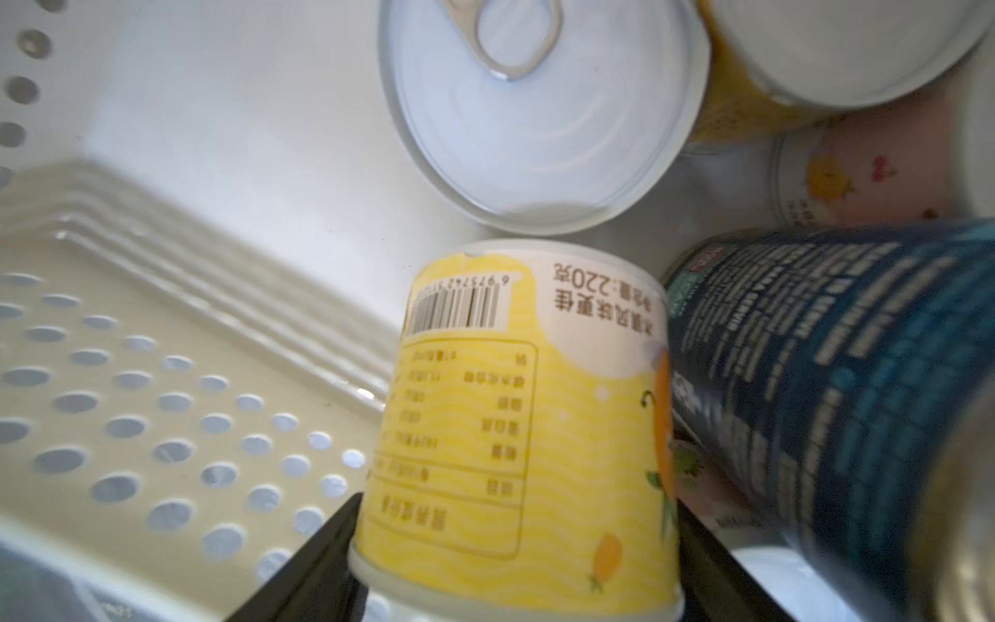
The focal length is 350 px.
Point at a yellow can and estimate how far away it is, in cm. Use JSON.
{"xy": [520, 510], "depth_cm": 6.1}
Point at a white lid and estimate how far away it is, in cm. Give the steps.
Location: (544, 150)
Endpoints: (394, 117), (695, 117)
Span in pixels = 695 - 394 = 301 px
Real span: about 7.5 cm
Distance from the camera = focal length * real span / span in pixels = 350 * 7.5 / 301 = 8.7 cm
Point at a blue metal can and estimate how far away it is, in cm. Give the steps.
Location: (834, 329)
Endpoints: (829, 229), (829, 580)
Span in pixels = 580 - 229 = 351 px
Real span: about 7.7 cm
Distance from the camera = focal length * real span / span in pixels = 350 * 7.7 / 351 = 7.7 cm
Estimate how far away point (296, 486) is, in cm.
11.9
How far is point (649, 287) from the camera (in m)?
0.085
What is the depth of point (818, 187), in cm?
12.2
